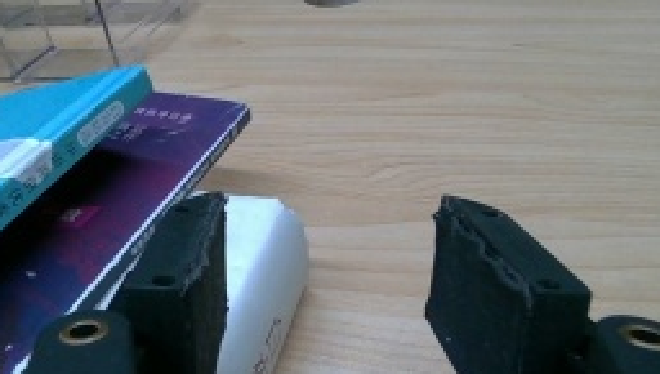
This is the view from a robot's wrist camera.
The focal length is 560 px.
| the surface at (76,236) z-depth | 157 mm. |
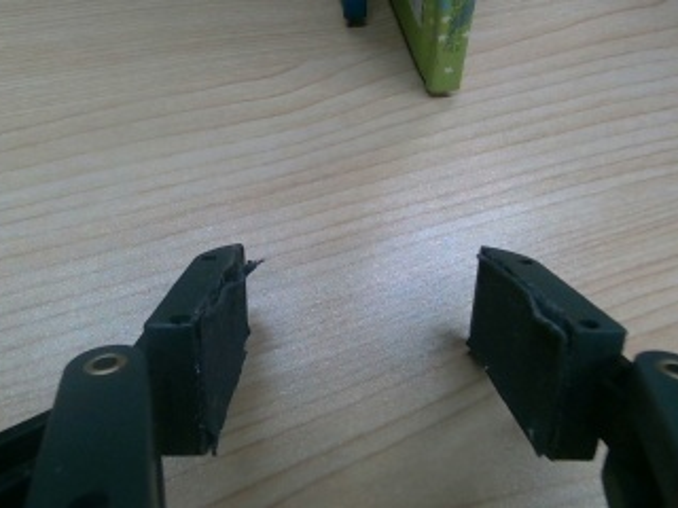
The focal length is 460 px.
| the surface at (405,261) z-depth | 119 mm. |
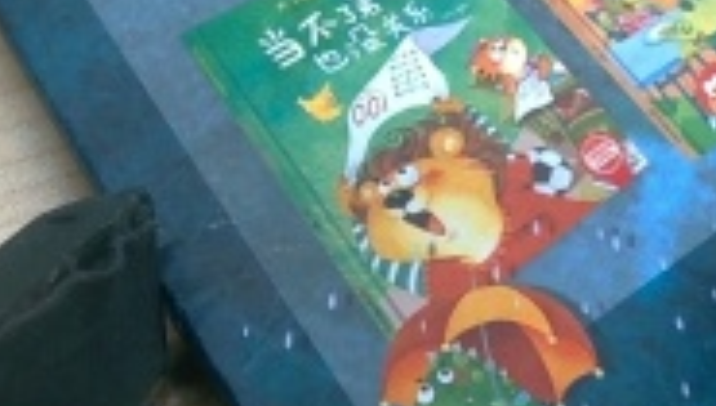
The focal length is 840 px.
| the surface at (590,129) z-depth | 107 mm. |
